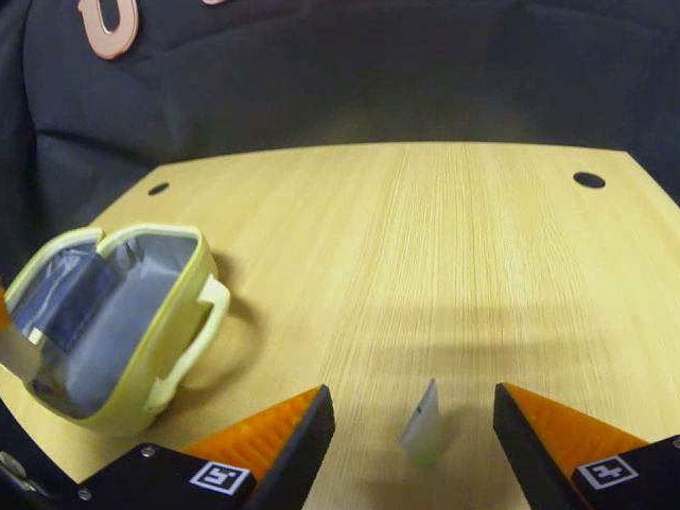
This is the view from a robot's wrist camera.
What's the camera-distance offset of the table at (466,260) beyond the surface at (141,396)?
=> 11.7 cm
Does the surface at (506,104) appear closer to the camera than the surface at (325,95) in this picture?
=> yes
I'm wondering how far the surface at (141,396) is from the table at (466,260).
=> 36.2 cm
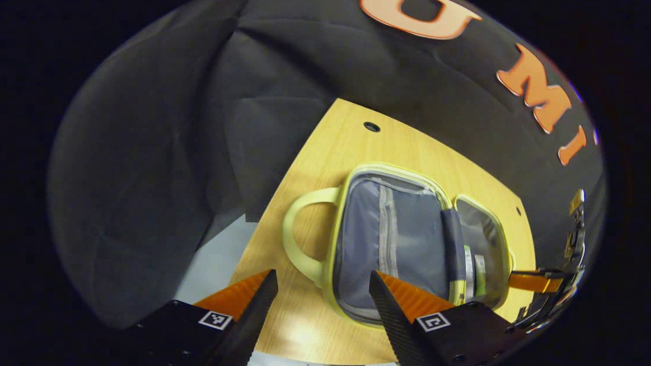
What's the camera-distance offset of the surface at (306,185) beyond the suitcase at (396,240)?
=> 6.2 cm
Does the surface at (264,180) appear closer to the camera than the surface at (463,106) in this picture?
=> no
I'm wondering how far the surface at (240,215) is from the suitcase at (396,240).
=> 96.8 cm
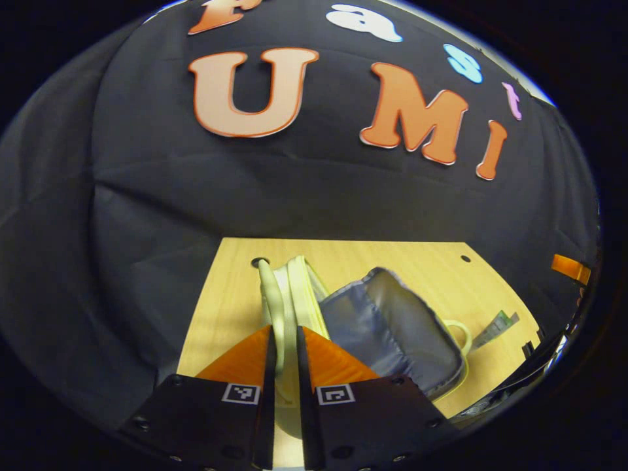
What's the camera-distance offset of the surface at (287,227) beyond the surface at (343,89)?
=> 31.9 cm
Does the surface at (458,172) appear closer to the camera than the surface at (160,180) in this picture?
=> no
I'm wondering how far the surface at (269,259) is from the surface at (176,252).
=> 37.4 cm
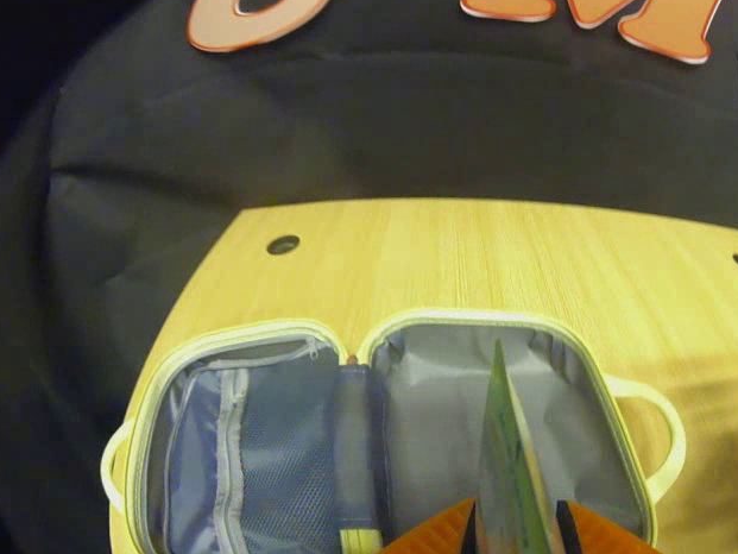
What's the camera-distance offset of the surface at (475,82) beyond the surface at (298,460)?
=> 20.4 cm
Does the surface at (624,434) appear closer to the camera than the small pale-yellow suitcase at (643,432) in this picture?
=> yes
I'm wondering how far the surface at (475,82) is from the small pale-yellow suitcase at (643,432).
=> 57.0 cm
